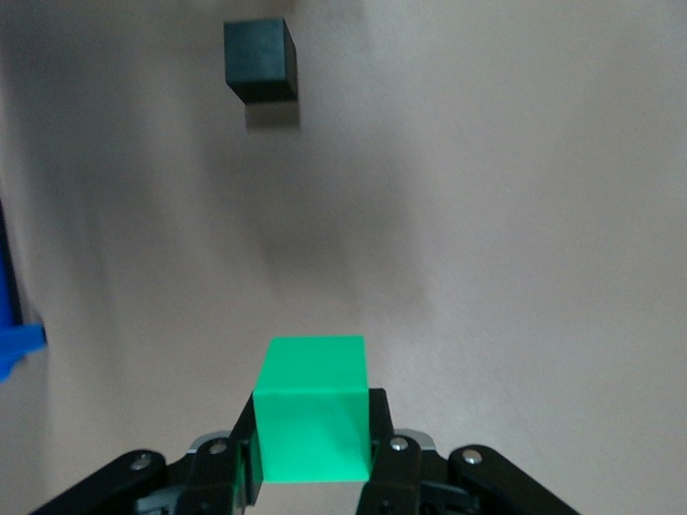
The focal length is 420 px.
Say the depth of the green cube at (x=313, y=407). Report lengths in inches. 4.7 in
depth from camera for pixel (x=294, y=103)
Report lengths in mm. 266 mm
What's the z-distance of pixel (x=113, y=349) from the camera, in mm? 277 mm
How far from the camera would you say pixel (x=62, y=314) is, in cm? 28.0 cm
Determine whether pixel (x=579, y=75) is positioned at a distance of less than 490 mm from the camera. yep
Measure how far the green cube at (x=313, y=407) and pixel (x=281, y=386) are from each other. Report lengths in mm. 11 mm
